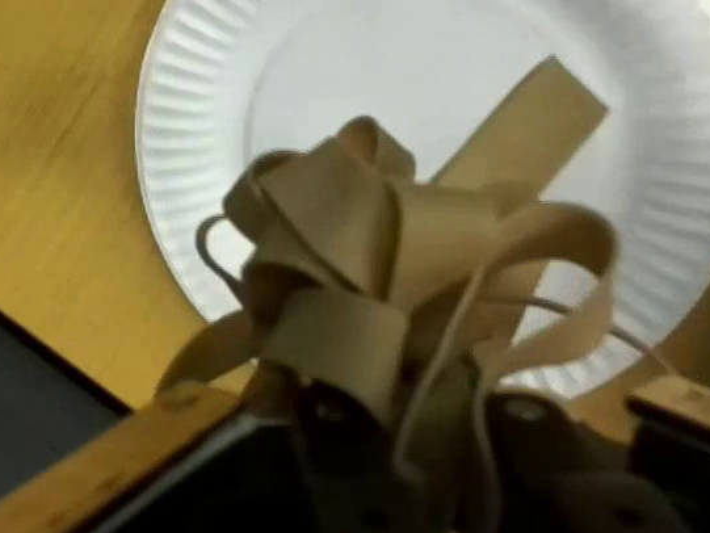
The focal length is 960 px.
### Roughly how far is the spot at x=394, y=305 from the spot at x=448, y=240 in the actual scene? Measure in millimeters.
Close to 12 millimeters.

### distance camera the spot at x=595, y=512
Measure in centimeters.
The depth is 10.2 centimeters.

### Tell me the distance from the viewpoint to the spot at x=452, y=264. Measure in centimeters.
About 13.9 centimeters from the camera.

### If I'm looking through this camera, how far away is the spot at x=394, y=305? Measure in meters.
The depth is 0.136 meters.

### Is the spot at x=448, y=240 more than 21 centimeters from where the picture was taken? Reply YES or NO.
NO

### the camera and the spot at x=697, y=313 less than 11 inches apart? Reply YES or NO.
NO

